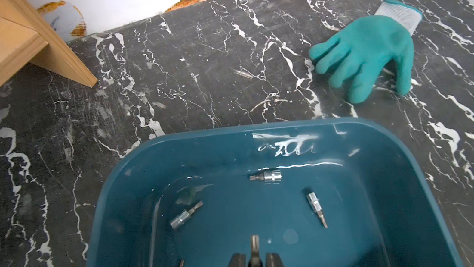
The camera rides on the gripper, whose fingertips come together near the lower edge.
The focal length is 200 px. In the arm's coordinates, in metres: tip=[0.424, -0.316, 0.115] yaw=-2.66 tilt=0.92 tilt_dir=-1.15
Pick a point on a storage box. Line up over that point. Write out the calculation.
Storage box: pixel (411, 208)
Spot straight below the gripper: (257, 263)
Offset right in the image ≈ 0.133 m
Offset up in the image ≈ 0.034 m
Image right, in the arm's axes = (cos(yaw), sin(yaw)) = (cos(-2.66), sin(-2.66)) = (-0.886, -0.463)
Image up, in the arm's axes = (-sin(yaw), cos(yaw)) = (0.463, -0.886)
Move = offset right × image right + offset up × image up = 0.133 × (-0.886, -0.463) + 0.034 × (0.463, -0.886) = (-0.102, -0.092) m
New position = tip + move = (0.424, -0.316) + (-0.102, -0.092) = (0.322, -0.408) m
Distance to move = √((-0.102)² + (-0.092)²) = 0.137 m
Lined up before moving (within 0.02 m)? 0.137 ≥ 0.02, so no
